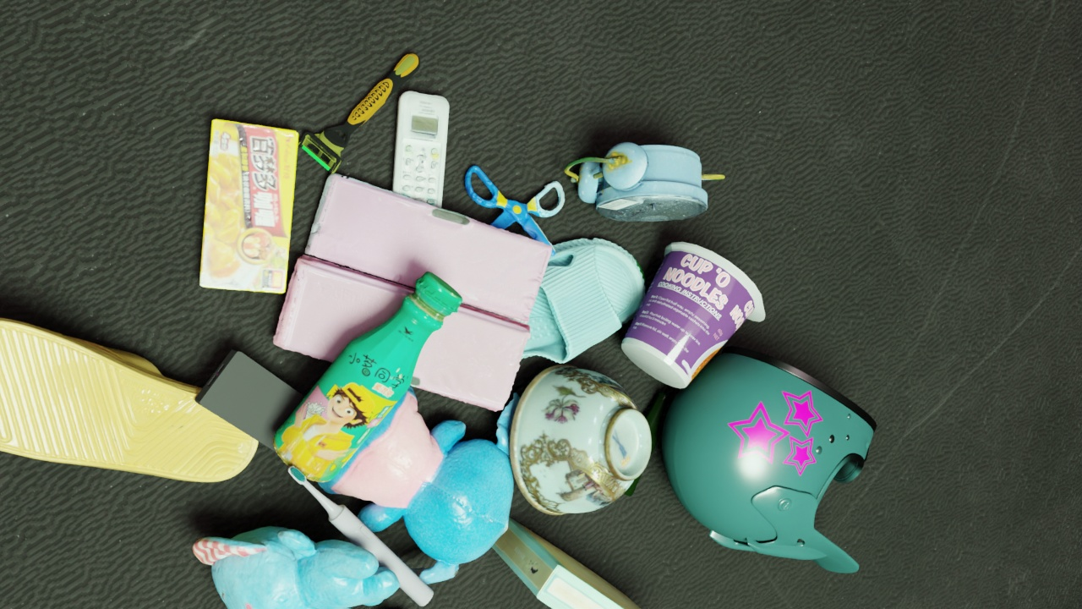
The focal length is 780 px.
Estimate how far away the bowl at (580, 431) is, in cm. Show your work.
Edges: (567, 365), (567, 514)
Real size ≈ 15.5 cm
Size in the image = 514 - 365 = 149 px
Depth = focal length * real size / size in the image = 780 * 15.5 / 149 = 81.1 cm
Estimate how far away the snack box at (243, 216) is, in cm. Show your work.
Edges: (256, 124), (243, 291)
Real size ≈ 15.4 cm
Size in the image = sqrt((256 - 243)^2 + (291 - 124)^2) = 168 px
Depth = focal length * real size / size in the image = 780 * 15.4 / 168 = 71.5 cm
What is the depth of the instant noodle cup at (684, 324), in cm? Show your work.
Edges: (725, 258), (665, 384)
Real size ≈ 15.1 cm
Size in the image = sqrt((725 - 665)^2 + (384 - 258)^2) = 140 px
Depth = focal length * real size / size in the image = 780 * 15.1 / 140 = 84.1 cm
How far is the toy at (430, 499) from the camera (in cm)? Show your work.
Edges: (373, 431), (495, 543)
Real size ≈ 16.5 cm
Size in the image = sqrt((495 - 373)^2 + (543 - 431)^2) = 166 px
Depth = focal length * real size / size in the image = 780 * 16.5 / 166 = 77.5 cm
